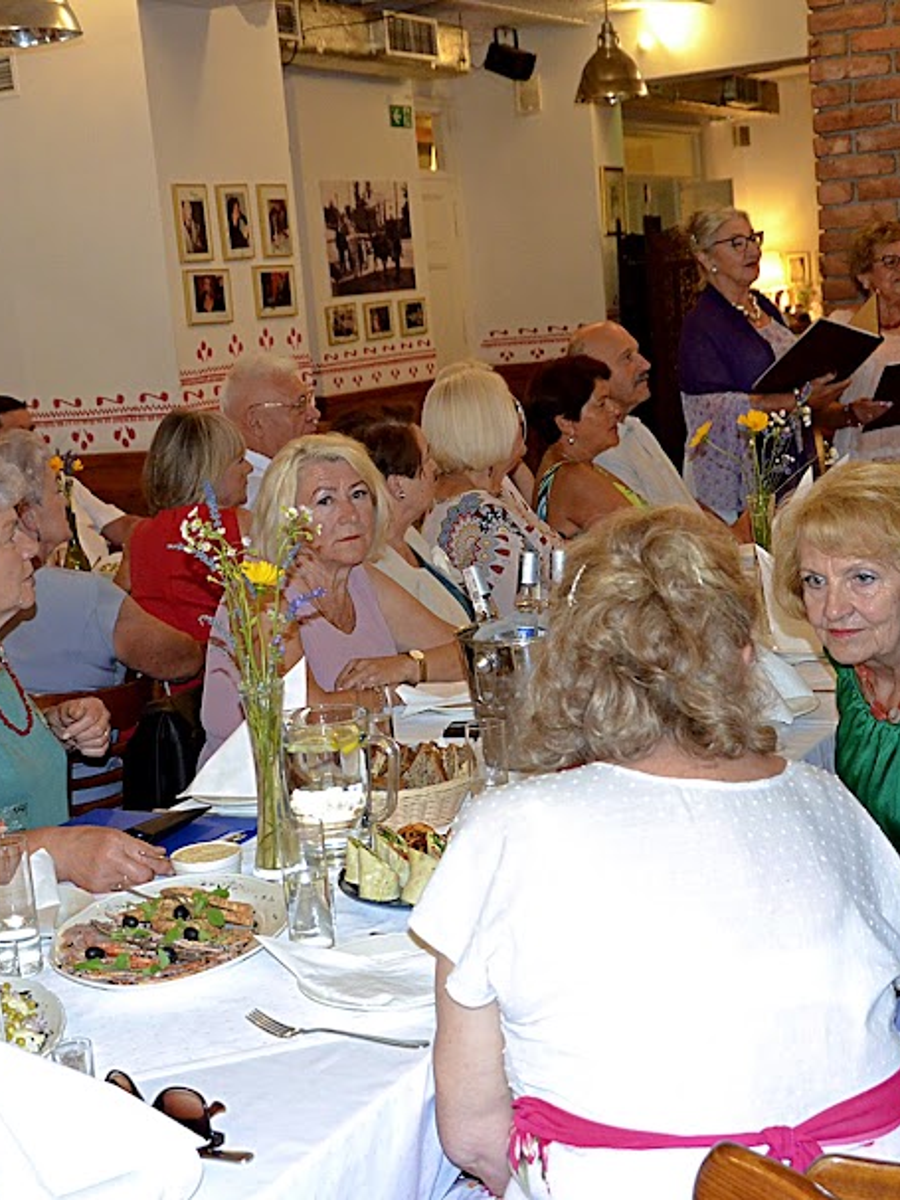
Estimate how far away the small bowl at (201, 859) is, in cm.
237.9
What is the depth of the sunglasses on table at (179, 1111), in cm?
154.6
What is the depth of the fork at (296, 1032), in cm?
180.1
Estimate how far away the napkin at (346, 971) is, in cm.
189.2
